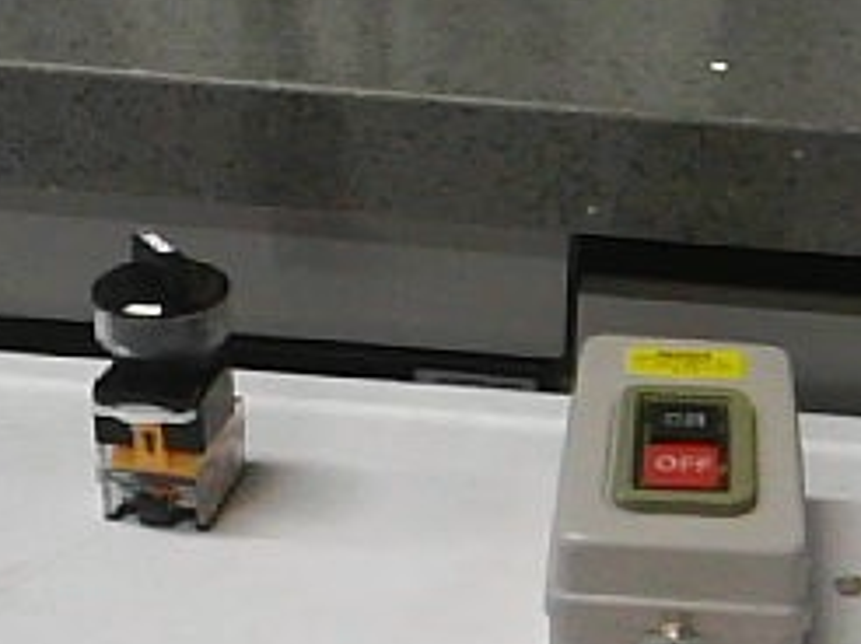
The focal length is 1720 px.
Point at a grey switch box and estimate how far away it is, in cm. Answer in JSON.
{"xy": [680, 530], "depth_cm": 37.9}
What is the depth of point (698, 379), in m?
0.436
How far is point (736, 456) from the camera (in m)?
0.403
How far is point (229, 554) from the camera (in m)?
0.448
